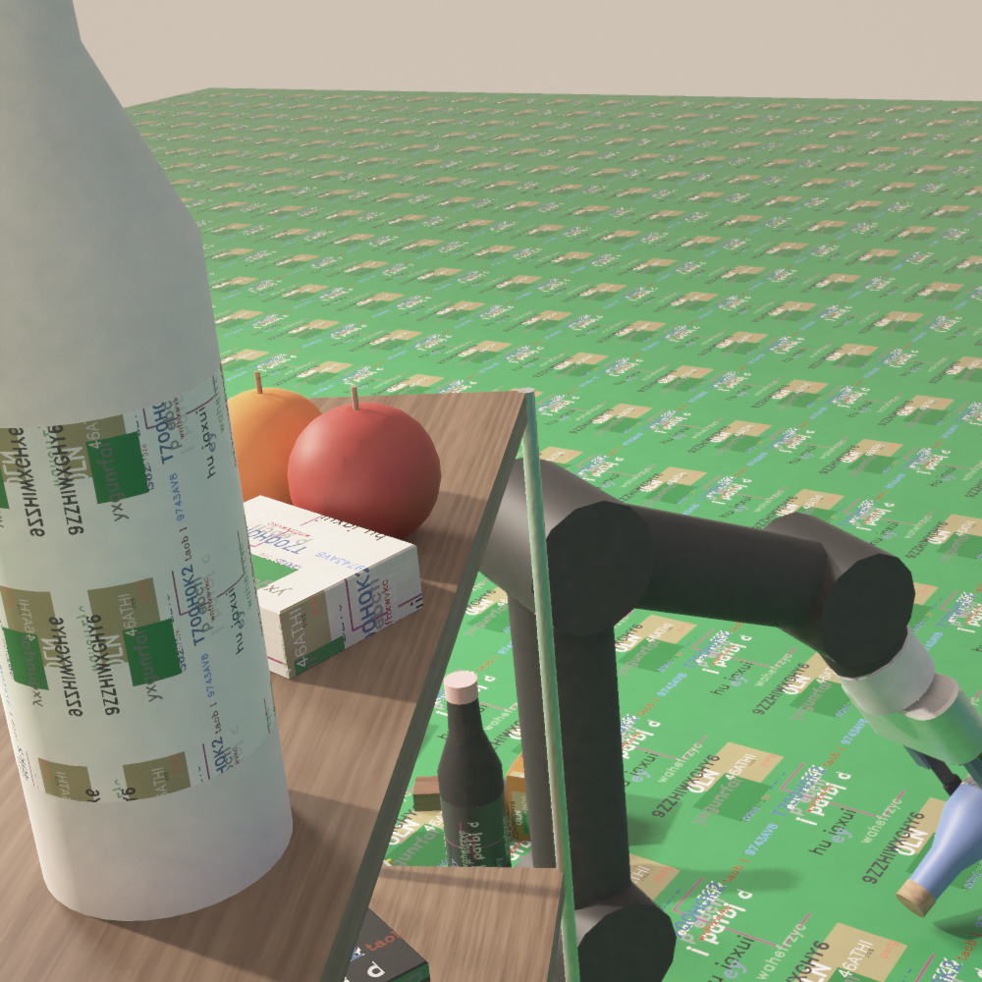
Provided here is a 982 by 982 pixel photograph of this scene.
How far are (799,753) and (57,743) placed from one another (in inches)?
52.50

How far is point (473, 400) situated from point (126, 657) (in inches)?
17.59

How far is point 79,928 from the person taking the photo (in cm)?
44.5

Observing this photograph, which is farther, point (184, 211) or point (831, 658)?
point (831, 658)

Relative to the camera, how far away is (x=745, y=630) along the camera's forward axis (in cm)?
192.9

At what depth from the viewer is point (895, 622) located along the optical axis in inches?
49.50

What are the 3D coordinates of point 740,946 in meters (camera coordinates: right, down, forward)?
(0.222, 0.403, 1.388)

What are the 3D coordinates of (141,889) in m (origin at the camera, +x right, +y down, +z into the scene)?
(-0.098, 0.112, 0.442)

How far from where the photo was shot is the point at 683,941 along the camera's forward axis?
55.12 inches

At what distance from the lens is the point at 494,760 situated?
142.4 centimetres

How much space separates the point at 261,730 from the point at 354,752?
0.239 ft

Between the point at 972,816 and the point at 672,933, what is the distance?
1.128ft

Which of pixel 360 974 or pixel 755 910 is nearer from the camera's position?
pixel 360 974

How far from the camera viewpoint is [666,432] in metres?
2.590

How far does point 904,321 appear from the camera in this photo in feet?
9.982

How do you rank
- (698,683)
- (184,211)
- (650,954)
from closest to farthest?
(184,211)
(650,954)
(698,683)

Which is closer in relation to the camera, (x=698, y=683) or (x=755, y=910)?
(x=755, y=910)

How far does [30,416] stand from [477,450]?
39.9cm

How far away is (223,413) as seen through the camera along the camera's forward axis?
0.425m

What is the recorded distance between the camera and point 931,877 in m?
1.370

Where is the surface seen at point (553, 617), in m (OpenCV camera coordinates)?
(0.042, 0.084, 1.044)

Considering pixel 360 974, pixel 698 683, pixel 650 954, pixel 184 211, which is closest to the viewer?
pixel 184 211

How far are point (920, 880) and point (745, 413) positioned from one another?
1.354 meters
